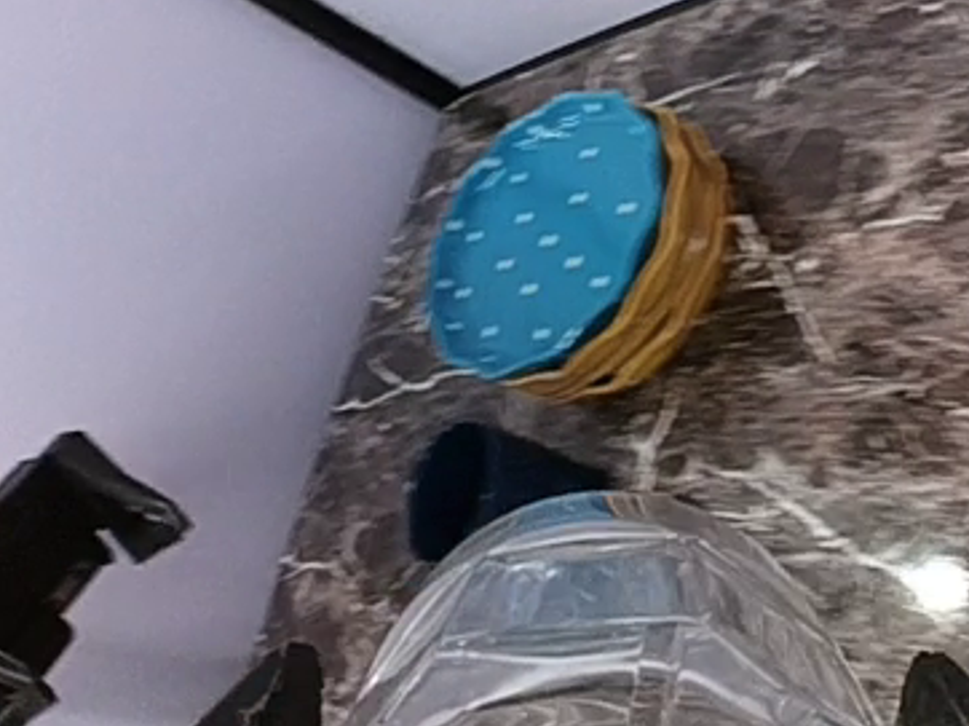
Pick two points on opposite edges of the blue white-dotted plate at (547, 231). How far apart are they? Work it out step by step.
True size ≈ 19.0 cm
Opposite edges: (473, 368), (620, 98)
Apparent size = √((620 − 473)² + (368 − 98)²) = 307 px
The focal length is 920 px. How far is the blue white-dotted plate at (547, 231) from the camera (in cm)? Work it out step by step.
Distance from the camera = focal length × true size ÷ apparent size = 920 × 19.0 ÷ 307 = 56.9 cm
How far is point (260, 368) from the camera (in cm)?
88.1
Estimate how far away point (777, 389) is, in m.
0.460
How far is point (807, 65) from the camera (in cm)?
54.9
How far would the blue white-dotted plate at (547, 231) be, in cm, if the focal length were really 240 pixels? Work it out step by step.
Distance from the camera = focal length × true size ÷ apparent size = 240 × 19.0 ÷ 307 = 14.9 cm
